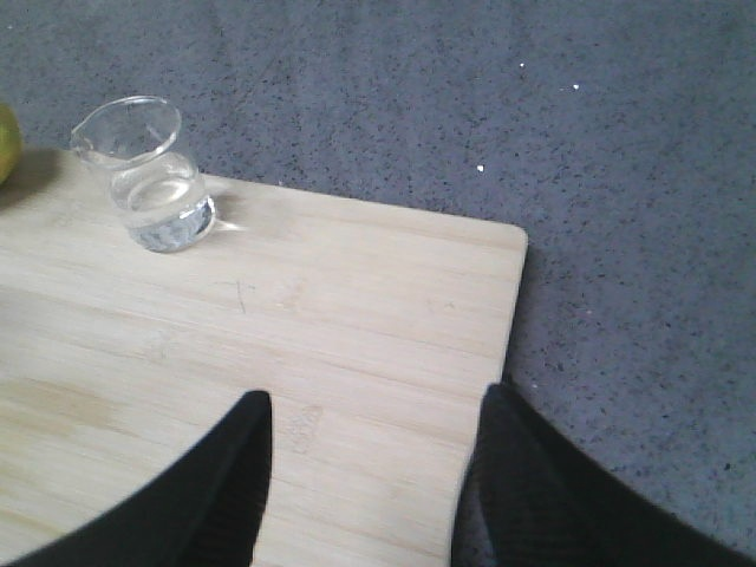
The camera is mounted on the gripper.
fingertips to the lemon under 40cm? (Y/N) Y
